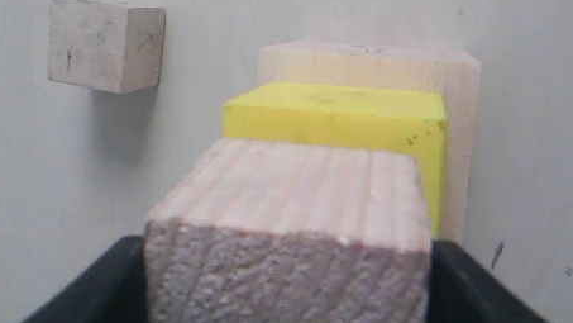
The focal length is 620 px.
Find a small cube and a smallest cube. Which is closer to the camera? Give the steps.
Small cube: at (290, 310), depth ≈ 9.8 cm
Smallest cube: at (108, 43), depth ≈ 28.2 cm
Comparison: 9.8 < 28.2
Closer to the camera: small cube
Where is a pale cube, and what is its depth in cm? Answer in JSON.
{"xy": [457, 82], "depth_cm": 21.3}
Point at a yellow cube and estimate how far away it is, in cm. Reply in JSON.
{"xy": [340, 128], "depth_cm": 16.2}
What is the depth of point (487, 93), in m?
0.286
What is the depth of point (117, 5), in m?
0.278
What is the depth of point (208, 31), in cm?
31.1
